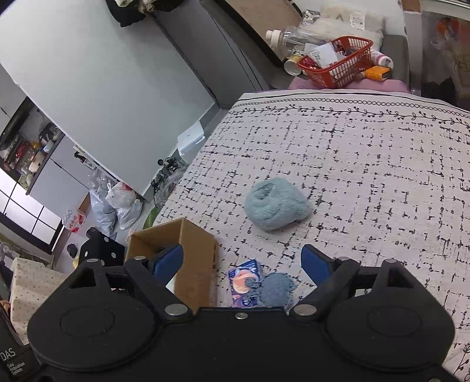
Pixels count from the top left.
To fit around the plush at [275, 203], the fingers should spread 8.5 centimetres.
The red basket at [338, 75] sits 43.0 centimetres from the camera.
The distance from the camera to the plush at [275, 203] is 29.9 centimetres.
